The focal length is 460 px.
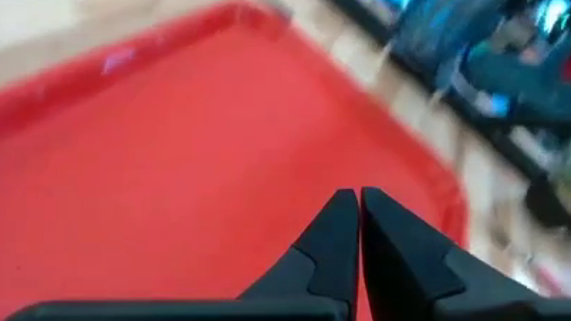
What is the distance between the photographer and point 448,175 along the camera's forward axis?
54.0 centimetres

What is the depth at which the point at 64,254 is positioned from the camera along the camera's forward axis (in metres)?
0.267

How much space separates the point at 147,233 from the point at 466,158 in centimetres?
50.1

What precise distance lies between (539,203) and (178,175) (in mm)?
539

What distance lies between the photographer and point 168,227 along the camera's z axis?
31.3 cm

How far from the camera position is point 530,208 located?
2.164 feet

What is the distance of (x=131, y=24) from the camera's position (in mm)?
410

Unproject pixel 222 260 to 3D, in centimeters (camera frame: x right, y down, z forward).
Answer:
(-4.2, 6.8, 32.3)

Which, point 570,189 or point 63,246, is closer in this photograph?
point 63,246

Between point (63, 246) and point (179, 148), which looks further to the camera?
point (179, 148)

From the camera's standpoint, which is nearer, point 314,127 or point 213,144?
point 213,144

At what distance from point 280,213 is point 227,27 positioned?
0.228 meters

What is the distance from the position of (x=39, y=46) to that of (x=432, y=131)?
0.494 m

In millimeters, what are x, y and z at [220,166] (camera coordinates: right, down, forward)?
(-50, 5, 370)

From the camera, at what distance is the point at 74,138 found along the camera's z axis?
0.312 metres

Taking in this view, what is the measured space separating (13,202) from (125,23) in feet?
0.654

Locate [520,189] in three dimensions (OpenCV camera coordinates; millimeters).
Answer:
(369, 46, 702)

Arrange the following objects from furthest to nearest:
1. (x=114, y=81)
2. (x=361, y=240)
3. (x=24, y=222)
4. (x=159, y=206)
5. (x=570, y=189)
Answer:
(x=570, y=189) > (x=114, y=81) > (x=159, y=206) > (x=24, y=222) > (x=361, y=240)

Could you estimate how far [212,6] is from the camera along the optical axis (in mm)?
461

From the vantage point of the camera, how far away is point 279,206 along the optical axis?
38.1cm

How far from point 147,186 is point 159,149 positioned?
3.6cm

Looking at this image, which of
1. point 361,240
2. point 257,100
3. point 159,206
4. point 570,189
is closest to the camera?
point 361,240

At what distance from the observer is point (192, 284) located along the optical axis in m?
0.300
